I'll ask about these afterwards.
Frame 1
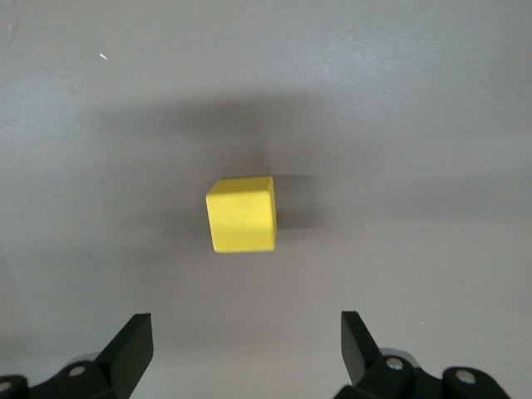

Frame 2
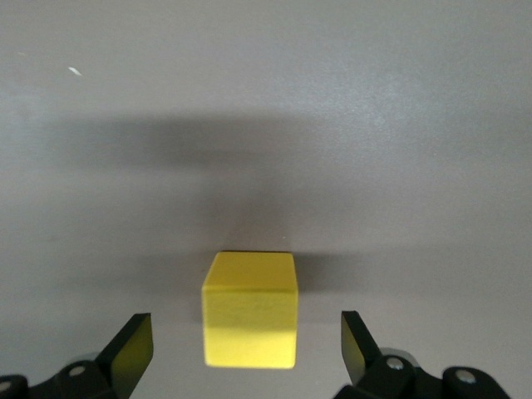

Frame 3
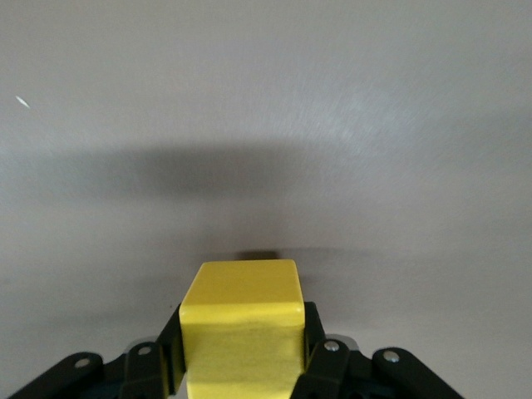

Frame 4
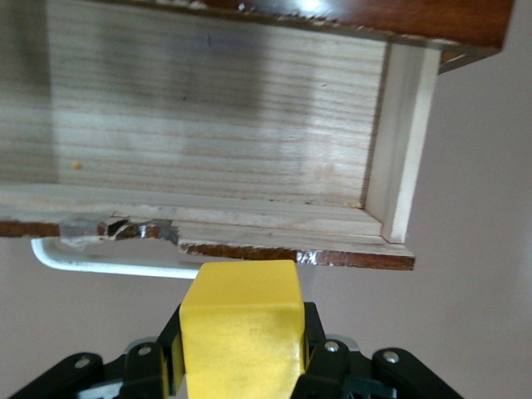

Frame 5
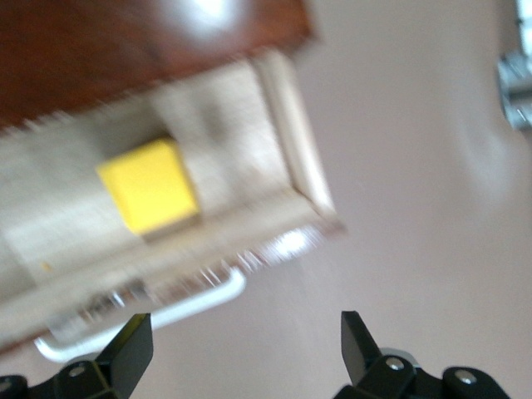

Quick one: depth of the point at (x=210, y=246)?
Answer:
0.247 meters
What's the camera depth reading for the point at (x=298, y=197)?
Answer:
0.272 meters
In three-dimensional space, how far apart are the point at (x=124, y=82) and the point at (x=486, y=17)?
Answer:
0.463 meters
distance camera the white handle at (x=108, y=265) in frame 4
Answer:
0.234 meters
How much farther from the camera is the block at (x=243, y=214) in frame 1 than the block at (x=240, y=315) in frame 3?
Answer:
0.123 meters
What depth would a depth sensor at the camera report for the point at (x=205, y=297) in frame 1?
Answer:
0.333 meters
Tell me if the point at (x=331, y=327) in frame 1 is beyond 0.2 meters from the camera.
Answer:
Yes
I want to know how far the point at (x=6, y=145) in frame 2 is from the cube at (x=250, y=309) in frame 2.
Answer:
0.185 meters
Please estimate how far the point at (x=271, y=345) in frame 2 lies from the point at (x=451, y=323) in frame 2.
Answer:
0.135 meters
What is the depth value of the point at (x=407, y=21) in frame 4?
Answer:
0.146 meters
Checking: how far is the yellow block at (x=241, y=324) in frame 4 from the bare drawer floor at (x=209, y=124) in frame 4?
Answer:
0.155 meters
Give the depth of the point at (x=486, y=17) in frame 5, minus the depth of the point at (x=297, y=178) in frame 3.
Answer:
0.223 meters
